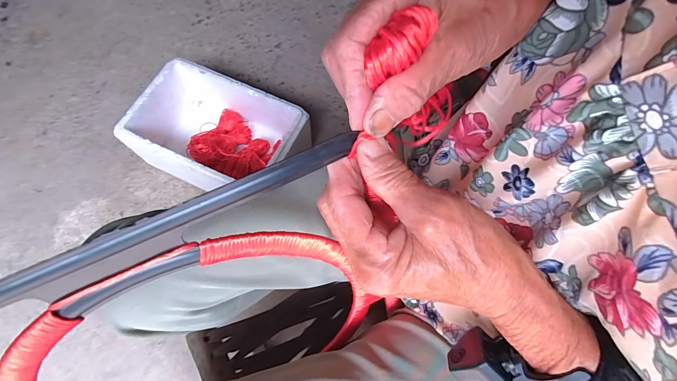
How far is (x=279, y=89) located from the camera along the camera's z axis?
926 mm

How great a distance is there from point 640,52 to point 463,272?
116 mm

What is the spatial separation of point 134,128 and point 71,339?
43.9 centimetres

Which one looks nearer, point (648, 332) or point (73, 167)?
point (648, 332)

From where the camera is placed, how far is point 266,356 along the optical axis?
443 mm

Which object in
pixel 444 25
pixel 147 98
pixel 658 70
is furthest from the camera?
pixel 147 98

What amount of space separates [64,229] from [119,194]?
134mm

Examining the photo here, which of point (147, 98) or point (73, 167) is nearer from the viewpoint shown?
point (147, 98)

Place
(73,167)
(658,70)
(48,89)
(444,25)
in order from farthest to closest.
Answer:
(48,89) → (73,167) → (444,25) → (658,70)

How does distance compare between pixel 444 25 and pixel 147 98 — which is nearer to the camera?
pixel 444 25

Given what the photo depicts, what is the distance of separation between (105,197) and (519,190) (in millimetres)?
882

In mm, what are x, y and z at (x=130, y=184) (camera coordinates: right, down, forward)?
(-494, -13, 808)

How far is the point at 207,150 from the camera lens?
0.754m

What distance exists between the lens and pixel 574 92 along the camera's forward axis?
6.28 inches

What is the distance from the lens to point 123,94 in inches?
36.24

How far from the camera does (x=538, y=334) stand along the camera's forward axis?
0.170 m

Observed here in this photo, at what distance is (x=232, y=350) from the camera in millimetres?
435

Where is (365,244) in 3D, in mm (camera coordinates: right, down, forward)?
(14, 28, 172)

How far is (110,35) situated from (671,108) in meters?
1.237

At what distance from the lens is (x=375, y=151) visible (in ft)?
0.618

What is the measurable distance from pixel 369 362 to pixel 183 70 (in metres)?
0.741

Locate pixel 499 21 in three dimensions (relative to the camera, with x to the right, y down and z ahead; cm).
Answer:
(7.9, -8.2, 16.6)

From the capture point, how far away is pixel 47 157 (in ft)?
2.750
